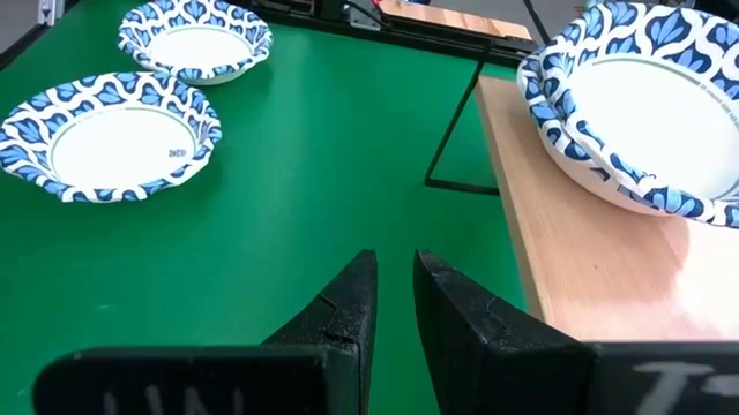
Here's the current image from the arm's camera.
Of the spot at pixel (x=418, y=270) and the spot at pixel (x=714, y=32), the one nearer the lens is the spot at pixel (x=418, y=270).
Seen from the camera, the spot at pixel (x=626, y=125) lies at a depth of 29.4 cm.
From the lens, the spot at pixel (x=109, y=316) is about 30.3 cm away.
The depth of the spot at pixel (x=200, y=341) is 30.5 cm.
